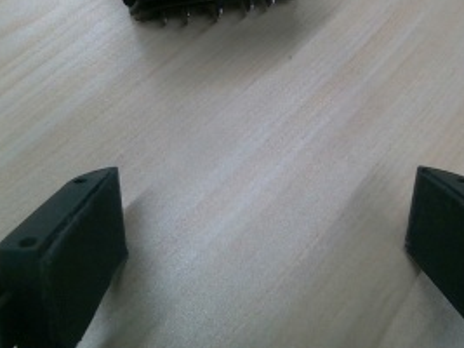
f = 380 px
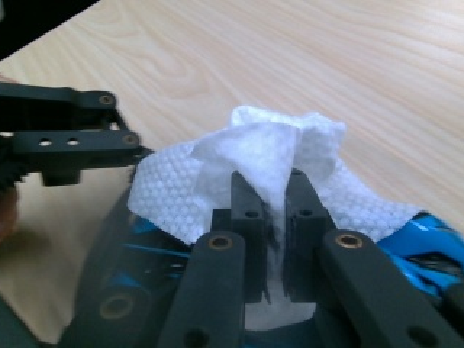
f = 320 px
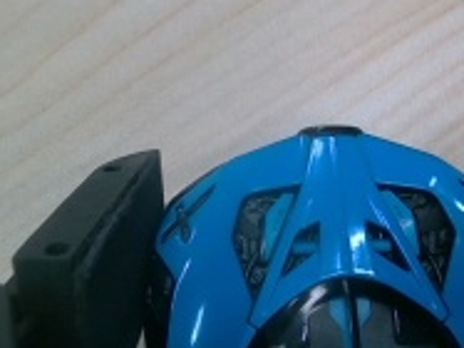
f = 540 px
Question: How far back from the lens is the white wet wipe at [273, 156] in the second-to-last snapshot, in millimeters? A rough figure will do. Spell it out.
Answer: Eighty-nine millimetres.

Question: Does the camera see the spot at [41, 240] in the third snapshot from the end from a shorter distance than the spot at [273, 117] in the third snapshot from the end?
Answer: Yes.

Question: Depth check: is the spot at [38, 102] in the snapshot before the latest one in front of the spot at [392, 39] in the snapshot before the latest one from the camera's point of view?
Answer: Yes.

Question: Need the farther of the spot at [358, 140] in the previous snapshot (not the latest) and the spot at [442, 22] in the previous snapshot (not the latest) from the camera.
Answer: The spot at [442, 22] in the previous snapshot (not the latest).

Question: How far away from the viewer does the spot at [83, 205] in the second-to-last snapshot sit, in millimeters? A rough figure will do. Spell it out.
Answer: One hundred ninety-two millimetres.

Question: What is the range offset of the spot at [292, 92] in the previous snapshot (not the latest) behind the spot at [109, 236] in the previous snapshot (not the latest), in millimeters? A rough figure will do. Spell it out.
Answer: Sixty-one millimetres.

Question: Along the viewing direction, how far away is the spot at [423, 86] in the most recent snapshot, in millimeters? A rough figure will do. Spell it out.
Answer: One hundred twenty-four millimetres.

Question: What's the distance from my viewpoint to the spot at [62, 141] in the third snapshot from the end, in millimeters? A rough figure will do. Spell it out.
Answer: One hundred seventeen millimetres.

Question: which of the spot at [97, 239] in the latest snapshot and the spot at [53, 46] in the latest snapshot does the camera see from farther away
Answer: The spot at [53, 46] in the latest snapshot.

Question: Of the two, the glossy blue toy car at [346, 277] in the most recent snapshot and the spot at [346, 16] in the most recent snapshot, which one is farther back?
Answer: The spot at [346, 16] in the most recent snapshot.

